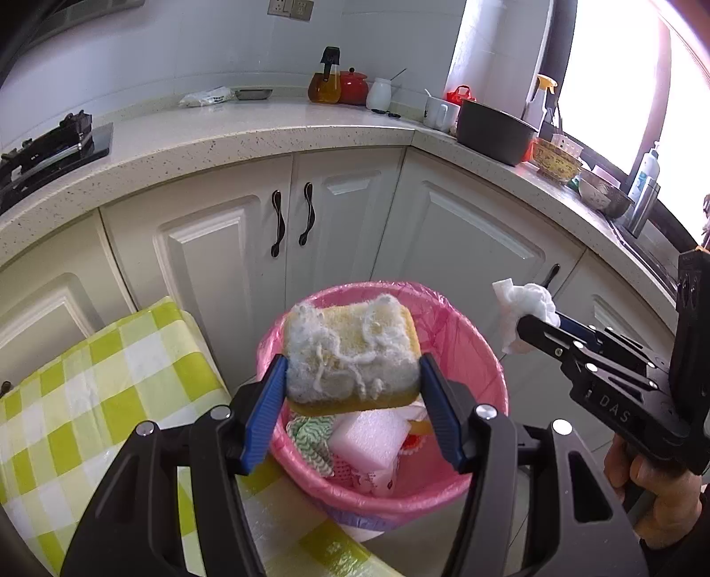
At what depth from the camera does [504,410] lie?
214 millimetres

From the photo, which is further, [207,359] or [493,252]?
[493,252]

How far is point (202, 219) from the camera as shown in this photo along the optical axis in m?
0.337

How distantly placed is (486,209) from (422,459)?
47.1cm

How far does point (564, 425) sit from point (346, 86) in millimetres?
926

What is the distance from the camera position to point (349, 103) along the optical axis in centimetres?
72.2

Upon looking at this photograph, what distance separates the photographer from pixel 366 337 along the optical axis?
0.400 ft

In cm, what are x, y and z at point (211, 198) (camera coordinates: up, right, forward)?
(13.0, -19.6, 32.5)

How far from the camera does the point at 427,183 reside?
574 millimetres

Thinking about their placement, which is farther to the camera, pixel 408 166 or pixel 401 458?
pixel 408 166

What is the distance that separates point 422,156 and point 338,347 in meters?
0.562

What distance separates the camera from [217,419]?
0.072 meters

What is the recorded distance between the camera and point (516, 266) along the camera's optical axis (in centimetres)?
49.9

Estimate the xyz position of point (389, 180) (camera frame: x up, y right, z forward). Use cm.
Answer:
(26.2, 8.5, 60.4)

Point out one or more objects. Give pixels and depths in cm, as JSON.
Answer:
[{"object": "green-striped rag", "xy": [311, 443], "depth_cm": 22.9}, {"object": "pink-lined trash bin", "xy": [470, 355], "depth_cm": 28.8}]

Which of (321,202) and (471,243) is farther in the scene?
(471,243)

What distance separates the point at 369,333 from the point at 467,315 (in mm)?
587

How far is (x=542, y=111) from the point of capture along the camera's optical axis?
0.648 meters
